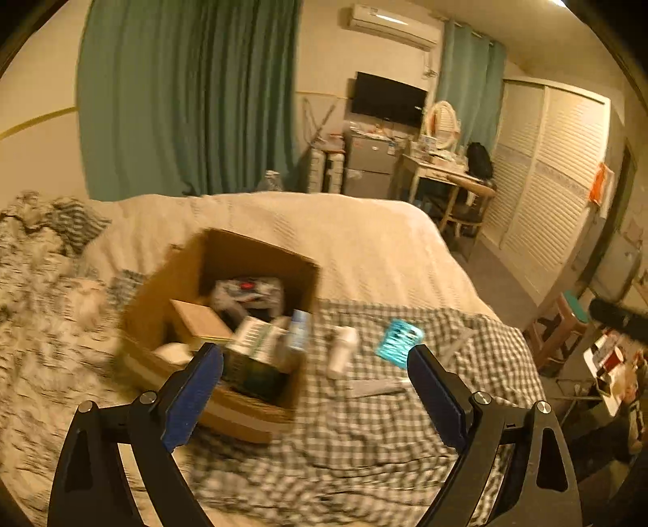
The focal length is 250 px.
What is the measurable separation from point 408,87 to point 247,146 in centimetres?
167.2

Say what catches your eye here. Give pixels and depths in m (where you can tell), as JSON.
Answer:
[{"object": "checked cloth", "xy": [365, 438], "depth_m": 0.317}, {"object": "stool", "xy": [567, 328]}, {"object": "teal blister tray", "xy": [399, 343], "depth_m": 0.461}, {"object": "white bottle", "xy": [342, 353], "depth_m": 0.413}, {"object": "open cardboard box", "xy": [162, 324], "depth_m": 0.336}]

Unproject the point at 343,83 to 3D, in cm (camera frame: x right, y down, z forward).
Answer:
(26.6, -177.1, 176.7)

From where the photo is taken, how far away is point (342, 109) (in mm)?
1925

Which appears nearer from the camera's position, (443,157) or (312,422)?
(312,422)

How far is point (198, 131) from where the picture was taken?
1.889 meters

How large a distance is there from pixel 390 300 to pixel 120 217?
88.7cm

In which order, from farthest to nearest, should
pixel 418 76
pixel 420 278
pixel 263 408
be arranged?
pixel 418 76 > pixel 420 278 > pixel 263 408

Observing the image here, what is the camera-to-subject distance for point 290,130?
79.38 inches

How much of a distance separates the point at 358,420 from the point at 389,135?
2446mm

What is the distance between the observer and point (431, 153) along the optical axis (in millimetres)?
2003

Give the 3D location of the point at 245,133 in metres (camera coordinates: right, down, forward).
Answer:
(-0.661, -1.376, 2.038)

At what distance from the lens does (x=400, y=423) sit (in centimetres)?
33.5

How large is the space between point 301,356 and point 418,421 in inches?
9.63

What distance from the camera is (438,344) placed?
0.456 m

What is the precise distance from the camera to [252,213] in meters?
0.672

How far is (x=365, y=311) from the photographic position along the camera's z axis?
0.509 m

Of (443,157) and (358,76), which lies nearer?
(358,76)
